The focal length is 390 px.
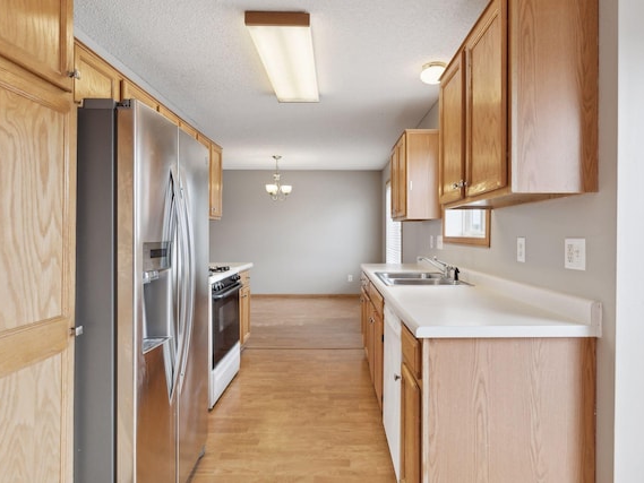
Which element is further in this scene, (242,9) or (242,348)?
(242,348)

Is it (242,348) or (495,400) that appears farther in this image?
(242,348)

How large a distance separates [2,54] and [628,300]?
1922mm

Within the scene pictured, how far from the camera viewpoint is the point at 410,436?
147 cm

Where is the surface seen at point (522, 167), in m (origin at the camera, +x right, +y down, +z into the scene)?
(0.68, -0.25, 1.30)

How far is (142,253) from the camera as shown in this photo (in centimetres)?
147

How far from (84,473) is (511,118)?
2011 mm

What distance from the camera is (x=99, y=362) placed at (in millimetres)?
1456

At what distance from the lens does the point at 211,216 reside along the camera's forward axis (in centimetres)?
400

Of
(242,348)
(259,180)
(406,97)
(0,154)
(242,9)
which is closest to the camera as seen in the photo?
(0,154)

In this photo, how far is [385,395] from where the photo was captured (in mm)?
2222

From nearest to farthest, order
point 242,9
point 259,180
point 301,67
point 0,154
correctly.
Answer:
point 0,154 < point 242,9 < point 301,67 < point 259,180

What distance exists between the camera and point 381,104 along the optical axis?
3.63m

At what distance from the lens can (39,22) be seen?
1.16 metres

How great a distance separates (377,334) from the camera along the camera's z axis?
8.53 ft

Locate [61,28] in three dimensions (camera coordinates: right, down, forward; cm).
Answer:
(-84, -68, 126)

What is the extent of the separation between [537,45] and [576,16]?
0.53ft

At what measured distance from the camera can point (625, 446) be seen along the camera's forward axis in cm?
118

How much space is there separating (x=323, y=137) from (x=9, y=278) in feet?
13.8

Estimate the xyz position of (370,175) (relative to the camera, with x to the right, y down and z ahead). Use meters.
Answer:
(0.96, -1.28, 7.51)

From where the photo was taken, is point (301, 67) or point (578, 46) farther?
point (301, 67)

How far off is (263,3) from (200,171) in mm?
928

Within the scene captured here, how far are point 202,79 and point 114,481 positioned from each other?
106 inches
